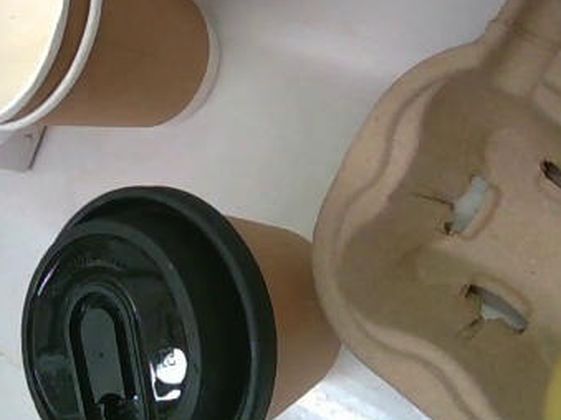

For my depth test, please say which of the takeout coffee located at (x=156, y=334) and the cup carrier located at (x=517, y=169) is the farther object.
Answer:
cup carrier
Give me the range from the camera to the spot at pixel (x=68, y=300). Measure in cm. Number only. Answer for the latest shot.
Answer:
18.8
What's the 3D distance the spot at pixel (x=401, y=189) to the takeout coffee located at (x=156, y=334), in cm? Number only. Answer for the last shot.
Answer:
8.5
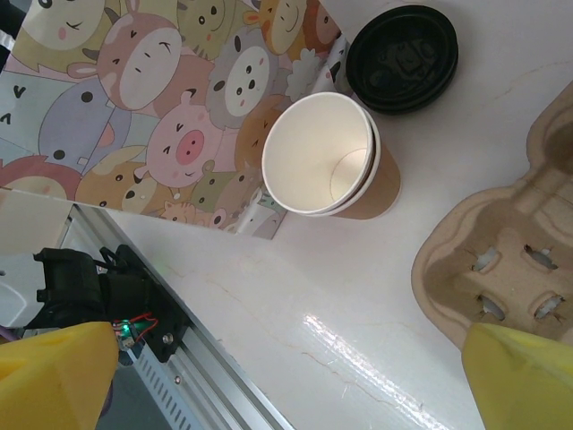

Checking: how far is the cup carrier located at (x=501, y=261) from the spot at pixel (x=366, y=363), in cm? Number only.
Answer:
13.6
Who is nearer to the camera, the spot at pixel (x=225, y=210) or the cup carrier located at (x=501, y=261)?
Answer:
cup carrier located at (x=501, y=261)
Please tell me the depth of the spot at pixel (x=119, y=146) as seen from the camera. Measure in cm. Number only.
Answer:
21.0
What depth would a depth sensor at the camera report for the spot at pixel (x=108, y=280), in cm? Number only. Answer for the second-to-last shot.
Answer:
18.1
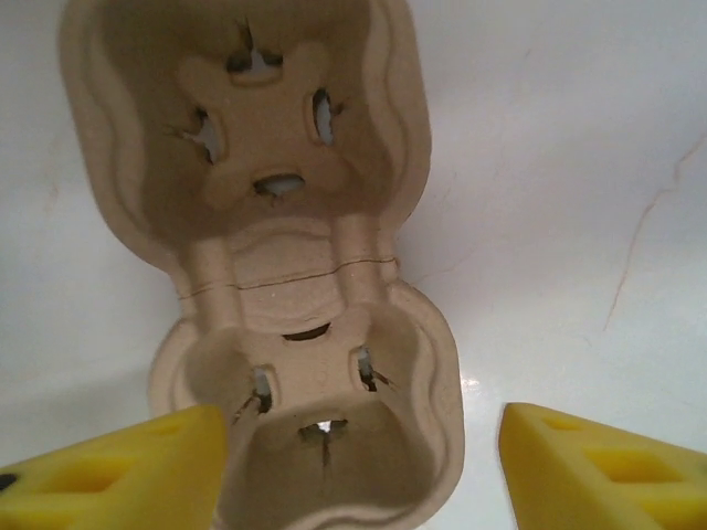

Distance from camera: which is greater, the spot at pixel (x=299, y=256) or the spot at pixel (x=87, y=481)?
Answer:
spot at pixel (x=299, y=256)
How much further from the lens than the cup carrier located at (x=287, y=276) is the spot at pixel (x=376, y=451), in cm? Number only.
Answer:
4.2
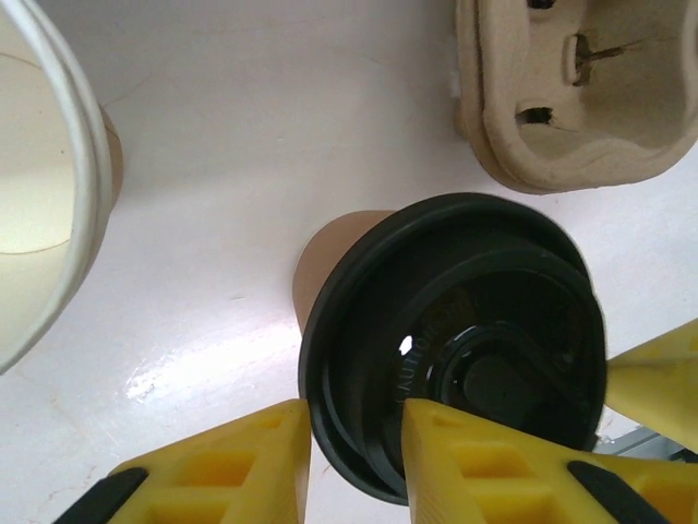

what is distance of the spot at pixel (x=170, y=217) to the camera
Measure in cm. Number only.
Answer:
17.0
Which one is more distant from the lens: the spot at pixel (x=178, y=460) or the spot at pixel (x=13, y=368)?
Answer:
spot at pixel (x=13, y=368)
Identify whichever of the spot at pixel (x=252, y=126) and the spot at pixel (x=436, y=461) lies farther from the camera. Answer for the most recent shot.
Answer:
spot at pixel (x=252, y=126)
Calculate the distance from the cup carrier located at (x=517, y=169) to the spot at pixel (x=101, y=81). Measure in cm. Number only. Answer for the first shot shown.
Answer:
14.5
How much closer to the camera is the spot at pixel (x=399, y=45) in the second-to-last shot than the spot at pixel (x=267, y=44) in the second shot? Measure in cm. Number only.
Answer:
11.6
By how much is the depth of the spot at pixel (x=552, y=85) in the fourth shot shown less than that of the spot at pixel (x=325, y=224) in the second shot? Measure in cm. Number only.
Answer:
15.7
